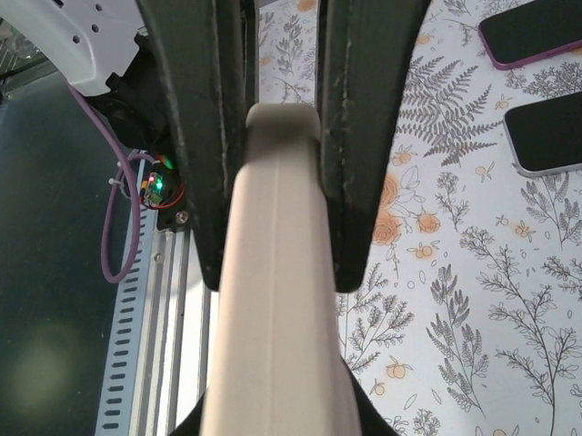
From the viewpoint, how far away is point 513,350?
27.8cm

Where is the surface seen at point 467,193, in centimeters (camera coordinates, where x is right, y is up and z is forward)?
(15.2, 2.1, 34.0)

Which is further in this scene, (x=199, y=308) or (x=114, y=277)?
(x=114, y=277)

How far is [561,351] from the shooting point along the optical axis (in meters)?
0.268

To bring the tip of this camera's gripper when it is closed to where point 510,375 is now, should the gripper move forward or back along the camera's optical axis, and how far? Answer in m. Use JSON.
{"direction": "forward", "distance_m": 0.177}

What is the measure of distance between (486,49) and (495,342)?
11.27 inches

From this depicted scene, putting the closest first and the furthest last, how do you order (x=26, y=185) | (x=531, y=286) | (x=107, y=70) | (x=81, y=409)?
(x=531, y=286)
(x=107, y=70)
(x=81, y=409)
(x=26, y=185)

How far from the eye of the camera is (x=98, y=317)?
41.7 centimetres

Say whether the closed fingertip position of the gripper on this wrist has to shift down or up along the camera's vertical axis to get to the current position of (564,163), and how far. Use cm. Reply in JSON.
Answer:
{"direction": "up", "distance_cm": 7.8}

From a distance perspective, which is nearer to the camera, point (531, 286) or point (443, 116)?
point (531, 286)

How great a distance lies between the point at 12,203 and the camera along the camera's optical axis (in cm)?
56.8

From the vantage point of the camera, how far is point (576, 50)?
0.364 metres

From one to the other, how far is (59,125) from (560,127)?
66.8 cm

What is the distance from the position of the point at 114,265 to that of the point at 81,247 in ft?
0.224

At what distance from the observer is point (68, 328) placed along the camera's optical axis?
0.426 metres

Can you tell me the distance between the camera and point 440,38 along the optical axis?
42.6 centimetres

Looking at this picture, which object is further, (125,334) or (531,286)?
(125,334)

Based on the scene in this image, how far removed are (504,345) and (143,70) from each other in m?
0.365

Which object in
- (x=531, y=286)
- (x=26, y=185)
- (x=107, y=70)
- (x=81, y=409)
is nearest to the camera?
(x=531, y=286)

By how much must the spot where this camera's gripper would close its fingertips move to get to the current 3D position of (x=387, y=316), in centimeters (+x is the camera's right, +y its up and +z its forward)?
(7.9, -4.5, 22.3)

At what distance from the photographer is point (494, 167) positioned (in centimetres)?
34.2

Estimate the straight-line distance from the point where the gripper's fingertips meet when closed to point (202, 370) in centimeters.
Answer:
28.9

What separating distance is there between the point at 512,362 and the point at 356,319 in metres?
0.115

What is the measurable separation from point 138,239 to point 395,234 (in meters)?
0.271

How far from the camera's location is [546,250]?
0.299 metres

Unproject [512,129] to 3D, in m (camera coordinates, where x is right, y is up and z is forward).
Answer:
(0.193, 0.077, 0.344)

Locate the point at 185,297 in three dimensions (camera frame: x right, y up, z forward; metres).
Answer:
(-0.108, -0.082, 0.396)
